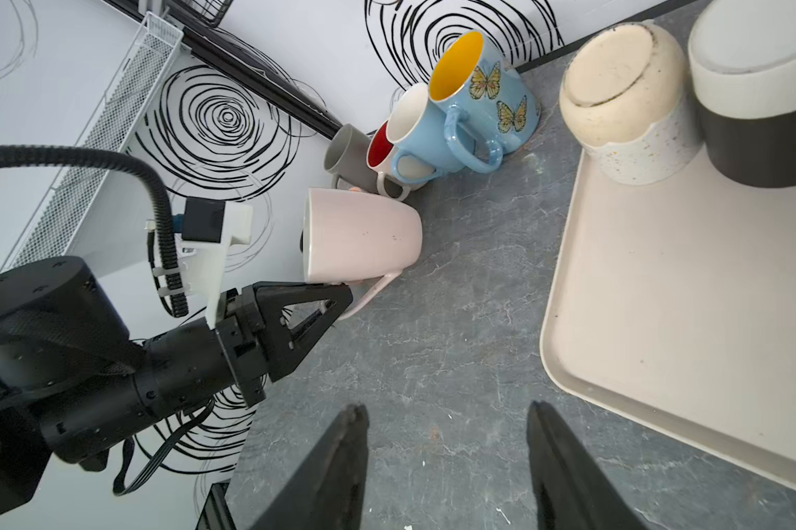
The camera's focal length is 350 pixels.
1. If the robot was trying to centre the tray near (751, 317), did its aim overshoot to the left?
yes
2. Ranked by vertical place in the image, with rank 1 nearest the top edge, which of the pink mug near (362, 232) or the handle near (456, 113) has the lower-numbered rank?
the handle
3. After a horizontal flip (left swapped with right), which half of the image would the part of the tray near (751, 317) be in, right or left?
left
